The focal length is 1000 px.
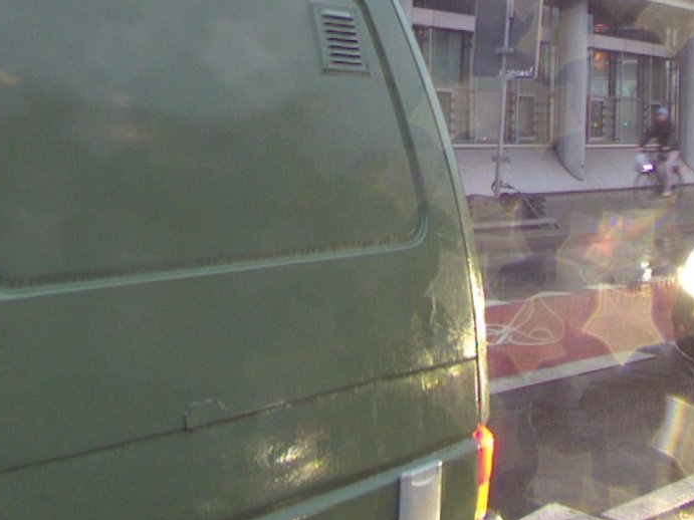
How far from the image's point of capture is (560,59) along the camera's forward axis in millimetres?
21744

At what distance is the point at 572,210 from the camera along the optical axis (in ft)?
59.7

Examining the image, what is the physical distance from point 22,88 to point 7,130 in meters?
0.08

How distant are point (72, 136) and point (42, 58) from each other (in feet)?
0.73

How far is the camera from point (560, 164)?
2131cm

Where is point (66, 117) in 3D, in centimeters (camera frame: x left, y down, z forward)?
(39, -19, 135)

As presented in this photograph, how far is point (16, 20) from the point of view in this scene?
131 centimetres

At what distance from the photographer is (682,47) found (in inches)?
1019

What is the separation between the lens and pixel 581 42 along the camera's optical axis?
2121 centimetres

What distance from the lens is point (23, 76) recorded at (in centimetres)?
134

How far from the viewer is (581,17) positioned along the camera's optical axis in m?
21.1

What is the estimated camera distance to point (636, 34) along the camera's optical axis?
24.6 meters

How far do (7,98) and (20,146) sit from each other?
19 cm

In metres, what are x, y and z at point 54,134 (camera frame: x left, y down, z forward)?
(0.40, -0.16, 1.32)

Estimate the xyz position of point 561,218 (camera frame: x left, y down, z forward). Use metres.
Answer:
(-3.56, -0.71, 16.90)

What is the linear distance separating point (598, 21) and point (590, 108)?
6.51 ft
